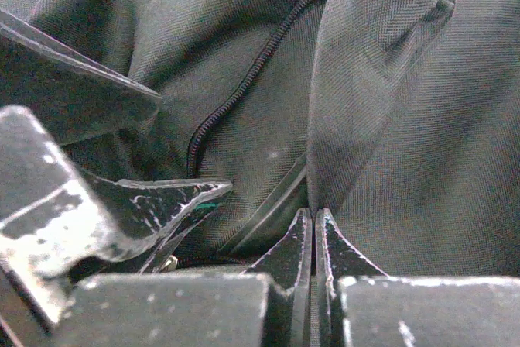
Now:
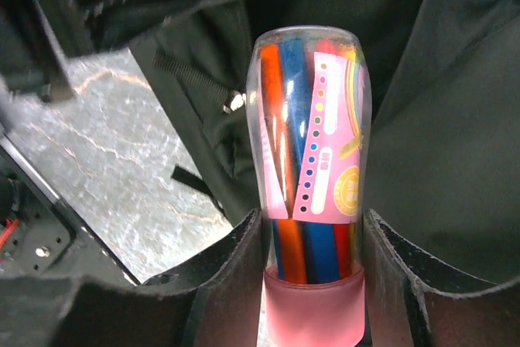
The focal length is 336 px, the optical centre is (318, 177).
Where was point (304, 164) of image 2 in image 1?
out of view
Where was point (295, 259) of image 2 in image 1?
out of view
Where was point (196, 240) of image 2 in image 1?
out of view
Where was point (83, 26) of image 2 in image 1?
moved
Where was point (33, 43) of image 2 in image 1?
moved
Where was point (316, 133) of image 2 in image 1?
out of view
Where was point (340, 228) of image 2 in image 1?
moved
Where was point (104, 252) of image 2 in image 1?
out of view
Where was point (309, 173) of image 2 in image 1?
out of view
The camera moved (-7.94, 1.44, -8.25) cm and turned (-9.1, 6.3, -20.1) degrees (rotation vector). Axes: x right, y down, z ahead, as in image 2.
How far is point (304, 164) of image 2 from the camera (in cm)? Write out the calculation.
Match in image 1: out of view, so can't triangulate
Depth ≈ 11.8 cm
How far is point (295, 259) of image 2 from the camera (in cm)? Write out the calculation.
Match in image 1: out of view, so can't triangulate
Depth ≈ 12.1 cm
